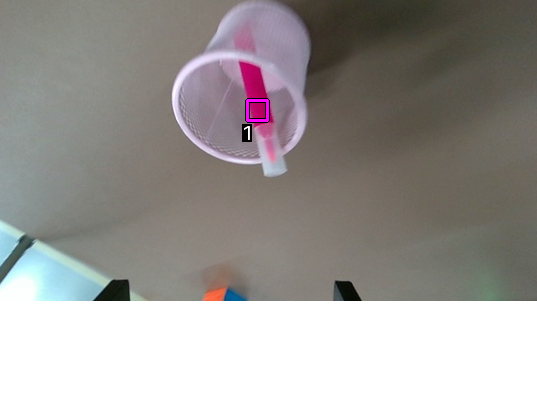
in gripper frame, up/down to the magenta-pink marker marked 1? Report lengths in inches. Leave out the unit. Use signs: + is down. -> -3.5
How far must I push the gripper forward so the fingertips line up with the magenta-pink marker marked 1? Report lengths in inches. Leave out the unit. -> 3.4
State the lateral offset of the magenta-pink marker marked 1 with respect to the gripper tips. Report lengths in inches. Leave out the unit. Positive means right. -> +0.5
